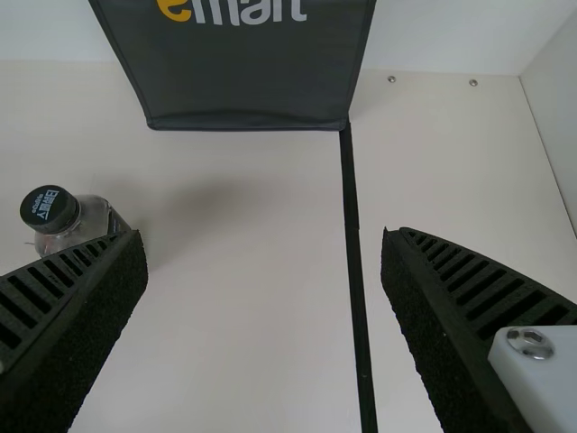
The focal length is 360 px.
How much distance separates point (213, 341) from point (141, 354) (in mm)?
80

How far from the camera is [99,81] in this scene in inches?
22.15

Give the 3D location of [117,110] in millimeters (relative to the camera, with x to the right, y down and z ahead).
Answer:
(-264, -162, 540)

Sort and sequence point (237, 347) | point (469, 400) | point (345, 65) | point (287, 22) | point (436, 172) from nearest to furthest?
point (469, 400), point (287, 22), point (237, 347), point (345, 65), point (436, 172)

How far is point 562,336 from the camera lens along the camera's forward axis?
0.202 ft

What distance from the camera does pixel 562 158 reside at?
518 mm

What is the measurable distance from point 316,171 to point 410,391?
0.986ft

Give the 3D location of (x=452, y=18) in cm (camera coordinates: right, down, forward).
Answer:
(24.0, -29.1, 51.6)

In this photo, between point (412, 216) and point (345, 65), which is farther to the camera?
point (412, 216)

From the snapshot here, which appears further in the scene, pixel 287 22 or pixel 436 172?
pixel 436 172

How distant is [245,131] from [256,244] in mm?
180

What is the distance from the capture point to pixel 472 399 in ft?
0.202

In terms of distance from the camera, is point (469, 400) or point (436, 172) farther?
point (436, 172)

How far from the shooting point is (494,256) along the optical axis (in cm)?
46.8

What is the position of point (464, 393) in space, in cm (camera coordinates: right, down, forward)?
(3.2, 3.2, 6.4)

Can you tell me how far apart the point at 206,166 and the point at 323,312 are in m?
0.257

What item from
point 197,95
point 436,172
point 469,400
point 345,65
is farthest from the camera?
point 436,172

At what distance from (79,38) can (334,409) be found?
0.632m

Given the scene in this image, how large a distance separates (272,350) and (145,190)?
27.1 cm

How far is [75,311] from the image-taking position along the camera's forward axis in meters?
0.076

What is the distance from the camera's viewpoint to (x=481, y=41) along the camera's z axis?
1.811 feet

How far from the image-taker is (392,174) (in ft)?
1.683

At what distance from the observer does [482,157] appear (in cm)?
53.4
